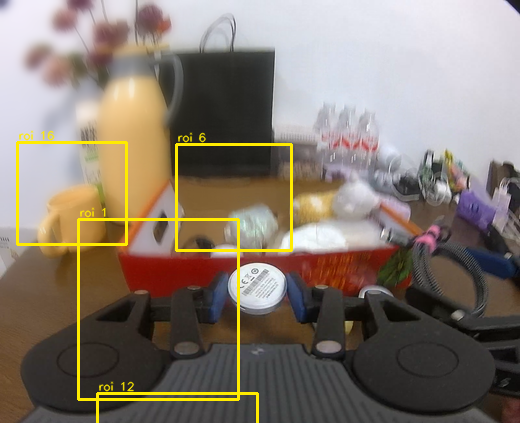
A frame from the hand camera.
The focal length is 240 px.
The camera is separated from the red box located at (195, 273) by 202 mm.
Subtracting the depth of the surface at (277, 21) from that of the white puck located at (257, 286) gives -344 mm.
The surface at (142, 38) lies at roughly 335 mm from the camera.
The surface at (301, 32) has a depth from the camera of 499 mm.
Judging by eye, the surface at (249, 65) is 438 mm from the camera.
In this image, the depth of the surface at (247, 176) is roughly 534 mm.
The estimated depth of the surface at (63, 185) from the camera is 589 mm.
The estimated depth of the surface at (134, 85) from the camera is 316 mm.
